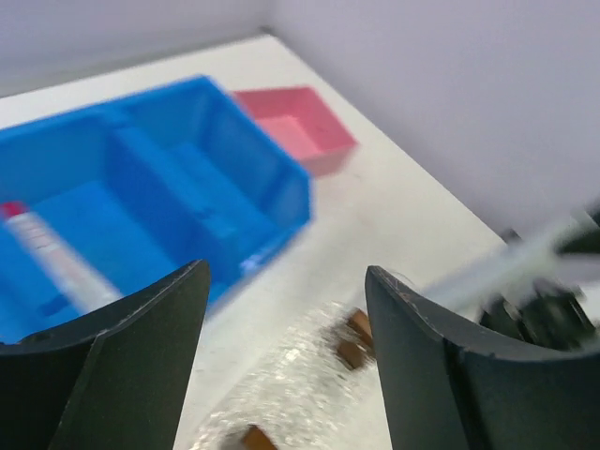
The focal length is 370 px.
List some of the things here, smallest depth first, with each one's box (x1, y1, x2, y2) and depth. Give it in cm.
- white tube: [0, 202, 123, 314]; 36.5 cm
- blue plastic bin: [0, 77, 309, 343]; 39.8 cm
- brown block: [337, 340, 366, 370]; 43.5 cm
- pink plastic box: [233, 87, 356, 176]; 69.2 cm

